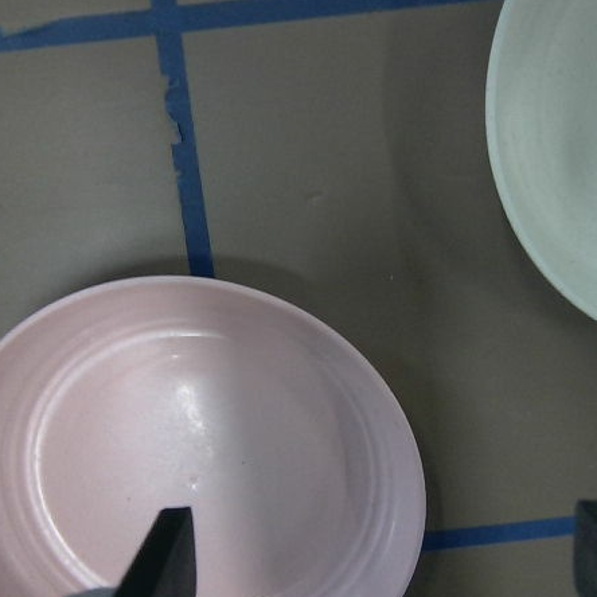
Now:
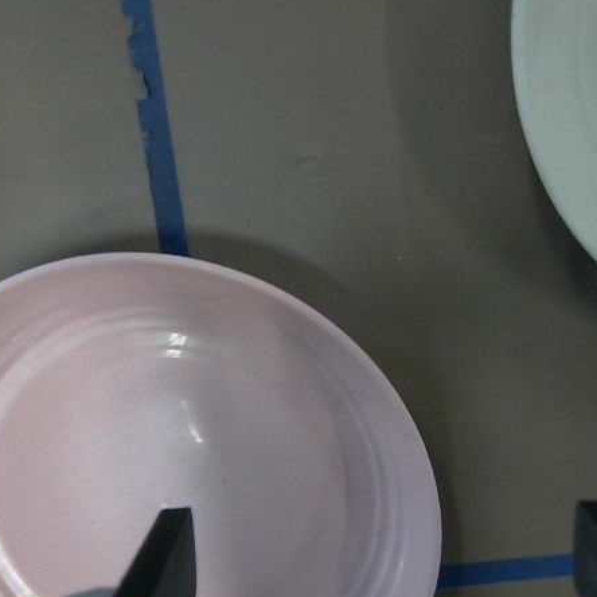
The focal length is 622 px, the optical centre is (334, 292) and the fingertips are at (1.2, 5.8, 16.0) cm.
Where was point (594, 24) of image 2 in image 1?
[556, 86]
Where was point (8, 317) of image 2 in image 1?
[60, 327]
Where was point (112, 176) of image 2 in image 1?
[149, 208]
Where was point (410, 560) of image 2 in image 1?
[399, 527]
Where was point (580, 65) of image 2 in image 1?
[542, 120]
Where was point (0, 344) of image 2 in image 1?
[52, 349]
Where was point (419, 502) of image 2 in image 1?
[407, 479]
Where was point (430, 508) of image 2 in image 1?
[417, 484]
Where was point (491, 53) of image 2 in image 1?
[470, 108]
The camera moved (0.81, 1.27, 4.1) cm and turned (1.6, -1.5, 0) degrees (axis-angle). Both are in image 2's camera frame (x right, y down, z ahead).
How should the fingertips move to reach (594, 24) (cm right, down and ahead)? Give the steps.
In image 1: (556, 86)
Lens distortion: small
With the camera's turn undone = (556, 86) rotated by (-1.6, 1.5, 0) degrees = (572, 103)
Parallax in y = 103 − 24 = 79 px
Pixels from centre = 103 − 292 = -189 px
Depth = (focal length × move down − pixels from centre × move ahead) / parallax = (622 × 1.27 − (-189) × 4.1) / 79 = (789.94 − (-774.9)) / 79 = 1564.84 / 79 = 19.8 cm
Right of the camera = (x − centre x) × depth / focal length = (594 − 334) × 19.8 / 622 = 8.3 cm
Down from the camera = (y − centre y) × depth / focal length = (24 − 292) × 19.8 / 622 = -8.5 cm
Offset = (right, down, depth) − fingertips = (8.3, -8.5, 19.8) − (1.2, 5.8, 16.0) = (7.1, -14.3, 3.8) cm
Would the fingertips close on that exact spot? no
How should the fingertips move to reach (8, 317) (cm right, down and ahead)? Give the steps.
In image 1: (60, 327)
Lens distortion: small
With the camera's turn undone = (60, 327) rotated by (-1.6, 1.5, 0) degrees = (79, 344)
Parallax in x = 79 − 8 = 71 px
Pixels from centre = 79 − 334 = -255 px
Depth = (focal length × move right − pixels from centre × move ahead) / parallax = (622 × 0.81 − (-255) × 4.1) / 71 = (503.82 − (-1045.5)) / 71 = 1549.32 / 71 = 21.8 cm
Right of the camera = (x − centre x) × depth / focal length = (8 − 334) × 21.8 / 622 = -11.4 cm
Down from the camera = (y − centre y) × depth / focal length = (317 − 292) × 21.8 / 622 = 0.9 cm
Offset = (right, down, depth) − fingertips = (-11.4, 0.9, 21.8) − (1.2, 5.8, 16.0) = (-12.6, -4.9, 5.8) cm
Would the fingertips close on that exact spot? no
